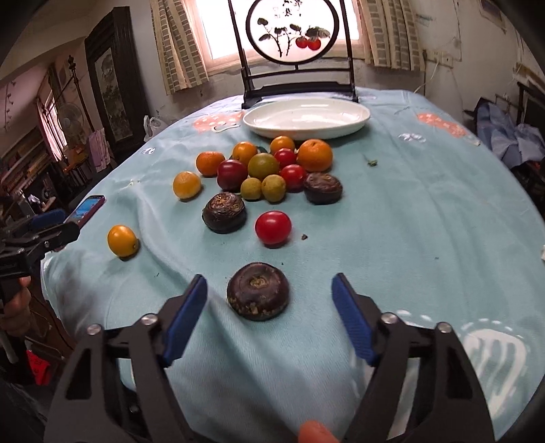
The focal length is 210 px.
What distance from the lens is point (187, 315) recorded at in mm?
83

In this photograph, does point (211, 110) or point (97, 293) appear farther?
point (211, 110)

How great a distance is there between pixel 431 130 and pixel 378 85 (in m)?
0.913

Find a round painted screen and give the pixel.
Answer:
(293,30)

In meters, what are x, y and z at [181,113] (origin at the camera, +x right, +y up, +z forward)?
(-0.697, 0.856, 1.384)

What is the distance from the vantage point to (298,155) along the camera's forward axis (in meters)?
0.257

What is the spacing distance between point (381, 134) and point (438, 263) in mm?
268

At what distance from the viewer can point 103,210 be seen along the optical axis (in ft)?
1.025

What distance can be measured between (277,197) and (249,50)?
52.02 inches

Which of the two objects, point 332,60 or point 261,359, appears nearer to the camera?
point 261,359

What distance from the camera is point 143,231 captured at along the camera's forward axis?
20.8 cm

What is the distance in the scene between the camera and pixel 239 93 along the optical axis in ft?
3.894

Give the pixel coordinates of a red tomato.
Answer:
(273, 227)

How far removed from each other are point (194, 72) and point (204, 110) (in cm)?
69.8

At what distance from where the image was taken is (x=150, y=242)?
194 millimetres

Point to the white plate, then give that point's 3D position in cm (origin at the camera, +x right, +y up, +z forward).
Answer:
(306,117), at (8.2, 23.4, 42.2)

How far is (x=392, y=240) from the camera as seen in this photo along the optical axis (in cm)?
15.8

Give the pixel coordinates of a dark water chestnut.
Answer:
(258, 295)

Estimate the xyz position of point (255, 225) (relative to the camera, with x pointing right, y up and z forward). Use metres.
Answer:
(-0.012, -0.002, 0.182)

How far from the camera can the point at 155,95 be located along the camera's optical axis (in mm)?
1308

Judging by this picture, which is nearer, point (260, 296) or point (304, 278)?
point (260, 296)
